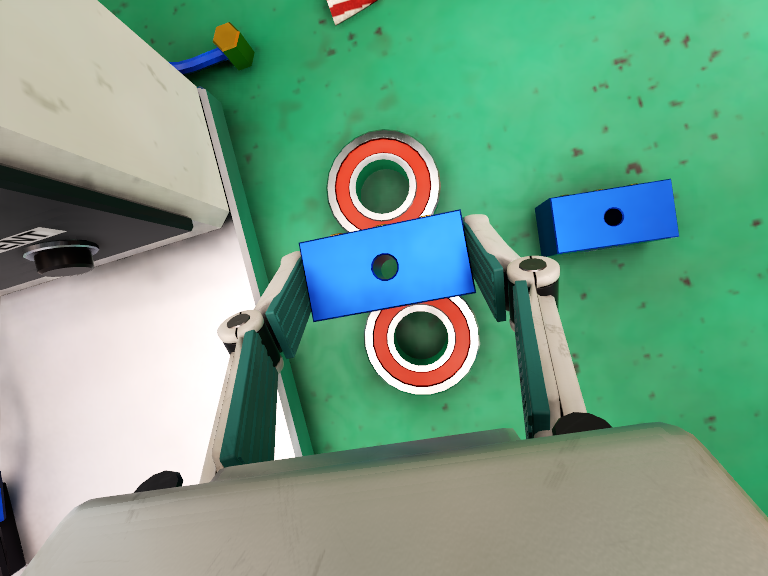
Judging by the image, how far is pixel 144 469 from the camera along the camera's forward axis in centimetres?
29.1

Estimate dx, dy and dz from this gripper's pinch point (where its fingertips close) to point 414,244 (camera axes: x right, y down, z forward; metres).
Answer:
(0.013, -0.011, -0.005)

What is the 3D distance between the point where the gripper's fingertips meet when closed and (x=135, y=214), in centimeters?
13.3

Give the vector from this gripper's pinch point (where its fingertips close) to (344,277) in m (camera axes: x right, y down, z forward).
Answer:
(-0.020, 0.004, -0.001)

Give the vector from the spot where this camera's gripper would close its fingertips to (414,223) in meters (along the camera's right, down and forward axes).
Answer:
(0.013, -0.021, -0.005)

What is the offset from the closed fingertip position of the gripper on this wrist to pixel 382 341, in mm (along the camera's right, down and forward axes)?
(-2, 51, 103)

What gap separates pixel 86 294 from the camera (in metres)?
0.295

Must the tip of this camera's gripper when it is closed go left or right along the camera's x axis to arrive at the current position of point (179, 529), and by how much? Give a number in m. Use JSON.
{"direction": "left", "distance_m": 0.030}

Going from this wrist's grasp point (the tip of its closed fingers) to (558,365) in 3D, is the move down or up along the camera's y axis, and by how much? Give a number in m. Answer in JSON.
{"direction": "down", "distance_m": 0.029}

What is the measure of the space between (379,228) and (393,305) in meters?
0.037

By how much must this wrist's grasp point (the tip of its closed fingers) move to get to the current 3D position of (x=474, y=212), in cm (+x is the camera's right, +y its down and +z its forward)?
(7.3, -5.3, 11.6)

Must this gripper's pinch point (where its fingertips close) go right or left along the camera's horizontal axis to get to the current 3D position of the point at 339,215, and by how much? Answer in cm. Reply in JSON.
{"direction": "left", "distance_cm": 3.6}

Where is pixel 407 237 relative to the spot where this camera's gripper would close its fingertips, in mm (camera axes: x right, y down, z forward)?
(10, -15, -5)

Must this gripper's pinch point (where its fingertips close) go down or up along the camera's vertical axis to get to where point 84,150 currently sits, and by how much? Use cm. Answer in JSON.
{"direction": "up", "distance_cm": 5.1}

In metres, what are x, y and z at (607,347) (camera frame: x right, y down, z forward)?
(0.177, 0.047, 0.278)

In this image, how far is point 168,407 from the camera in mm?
288

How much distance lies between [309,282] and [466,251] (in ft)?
0.252

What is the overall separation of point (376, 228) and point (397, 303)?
0.037 metres

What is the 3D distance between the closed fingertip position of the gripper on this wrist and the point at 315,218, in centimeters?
15.2

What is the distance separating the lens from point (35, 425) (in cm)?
30.1
